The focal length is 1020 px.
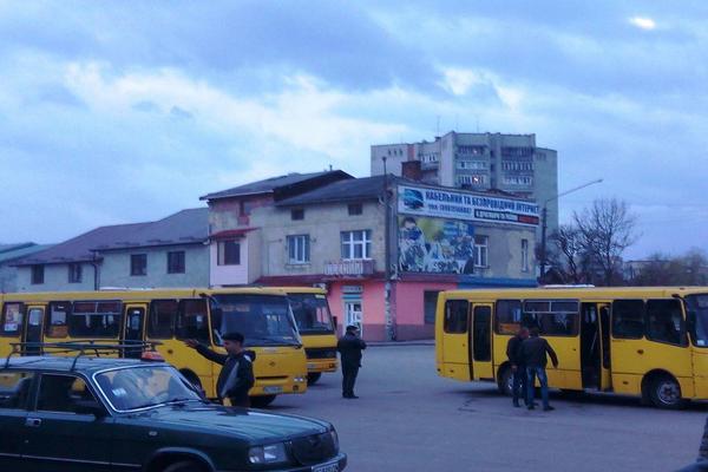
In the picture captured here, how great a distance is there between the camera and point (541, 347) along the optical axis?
65.7 ft

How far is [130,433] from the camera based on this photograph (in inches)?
363

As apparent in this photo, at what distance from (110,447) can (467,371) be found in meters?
14.9

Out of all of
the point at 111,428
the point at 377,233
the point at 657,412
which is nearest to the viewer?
the point at 111,428

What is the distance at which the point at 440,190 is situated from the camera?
59.2m

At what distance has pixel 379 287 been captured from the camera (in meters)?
57.6

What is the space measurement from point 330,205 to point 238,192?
23.7ft

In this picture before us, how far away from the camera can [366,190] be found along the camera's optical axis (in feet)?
193

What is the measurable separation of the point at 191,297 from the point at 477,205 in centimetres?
4255

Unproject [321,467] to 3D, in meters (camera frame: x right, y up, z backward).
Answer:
(-0.29, -2.10, -9.28)

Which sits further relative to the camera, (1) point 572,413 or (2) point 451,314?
(2) point 451,314

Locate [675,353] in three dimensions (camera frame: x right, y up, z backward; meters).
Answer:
(6.20, -2.26, -19.73)

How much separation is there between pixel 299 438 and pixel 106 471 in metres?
1.79

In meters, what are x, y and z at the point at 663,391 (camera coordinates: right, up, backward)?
(6.06, -3.03, -20.00)

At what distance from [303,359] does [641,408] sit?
6.80m

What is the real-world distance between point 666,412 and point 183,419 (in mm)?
12761

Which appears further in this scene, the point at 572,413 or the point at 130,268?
the point at 130,268

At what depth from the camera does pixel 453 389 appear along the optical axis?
2466cm

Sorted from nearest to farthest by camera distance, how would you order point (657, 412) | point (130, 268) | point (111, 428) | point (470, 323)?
point (111, 428)
point (657, 412)
point (470, 323)
point (130, 268)

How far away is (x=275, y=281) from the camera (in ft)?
204

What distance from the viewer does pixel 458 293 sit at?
24062 millimetres

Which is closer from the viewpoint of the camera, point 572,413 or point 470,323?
point 572,413

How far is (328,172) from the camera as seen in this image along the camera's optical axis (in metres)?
66.0
